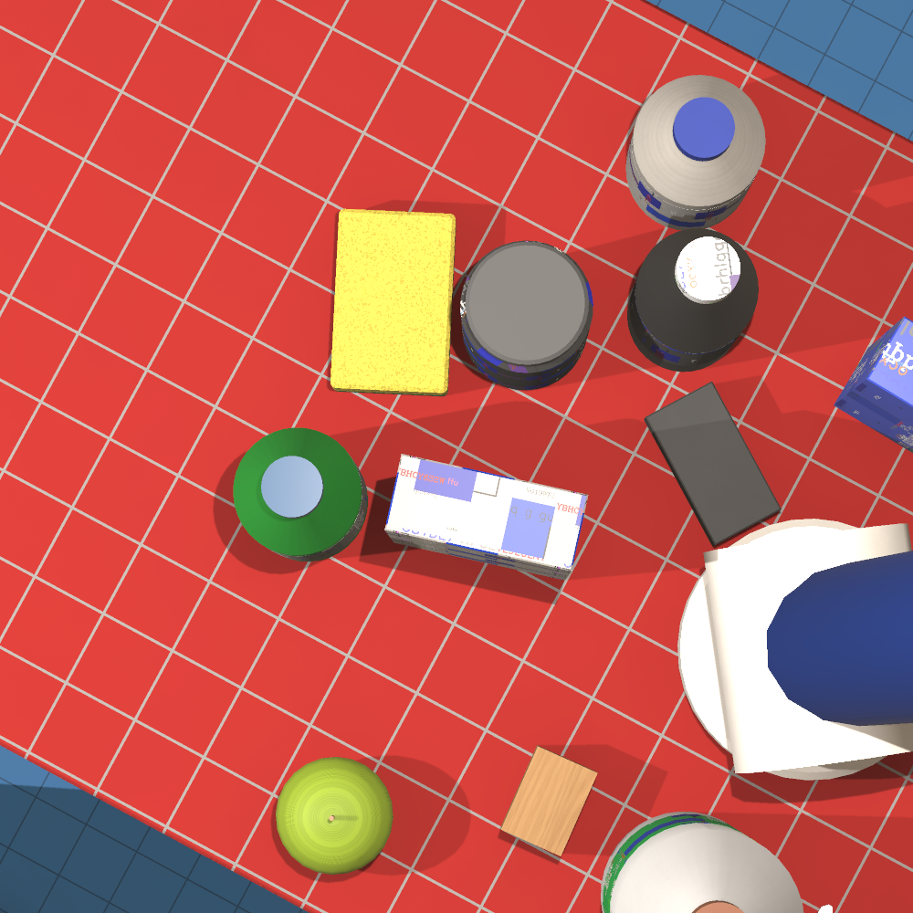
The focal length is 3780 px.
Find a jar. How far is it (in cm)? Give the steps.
Location: (526, 314)
Opposite edges: (461, 299), (588, 331)
Apparent size = √((588 - 461)² + (331 - 299)²) = 131 px
True size ≈ 6.7 cm
Distance from the camera = focal length · true size / apparent size = 3780 · 6.7 / 131 = 193.3 cm
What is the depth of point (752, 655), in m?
1.860
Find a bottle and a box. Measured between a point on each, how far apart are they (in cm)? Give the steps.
Bottle: pixel (300, 495), depth ≈ 184.2 cm
Box: pixel (485, 517), depth ≈ 181.9 cm
Difference across the image ≈ 9.0 cm
Depth difference = 184.2 - 181.9 = 2.3 cm
Total distance = √(difference across the image² + depth difference²) = √(9.0² + 2.3²) = 9.3 cm
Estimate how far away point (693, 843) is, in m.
1.744
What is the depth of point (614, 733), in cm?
198.9
